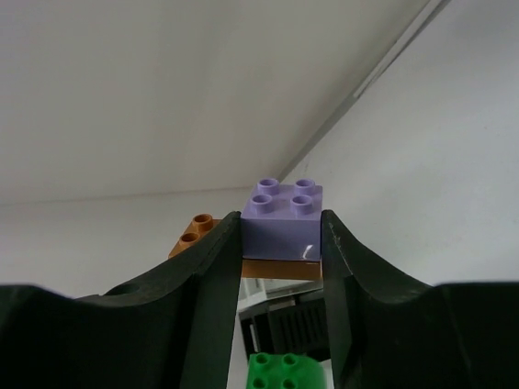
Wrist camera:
**Question:** Switching sharp focus from the purple brick seen at x=280, y=216 to the green brick seen at x=305, y=371, should the focus distance move nearer or farther?
A: farther
B: nearer
**Answer:** A

**Question:** Using a camera frame where z increases straight out from the lens, is the z value of the purple brick seen at x=280, y=216 smaller than that of the green brick seen at x=305, y=371?
A: no
B: yes
**Answer:** B

